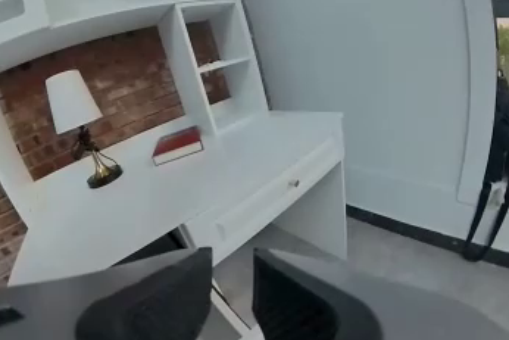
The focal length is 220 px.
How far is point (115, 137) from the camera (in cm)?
92.9
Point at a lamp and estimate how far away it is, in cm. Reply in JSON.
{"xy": [74, 108], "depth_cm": 59.7}
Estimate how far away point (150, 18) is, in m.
0.786
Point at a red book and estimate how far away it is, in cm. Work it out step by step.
Pixel: (186, 142)
Opposite edges: (154, 153), (200, 137)
Size in pixels = √((200 - 154)² + (153 - 137)²) = 49 px
True size ≈ 16.9 cm
Distance from the camera = focal length · true size / size in pixels = 220 · 16.9 / 49 = 75.9 cm
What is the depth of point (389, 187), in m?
0.980
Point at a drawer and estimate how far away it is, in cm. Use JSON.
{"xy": [227, 225], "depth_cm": 48.0}
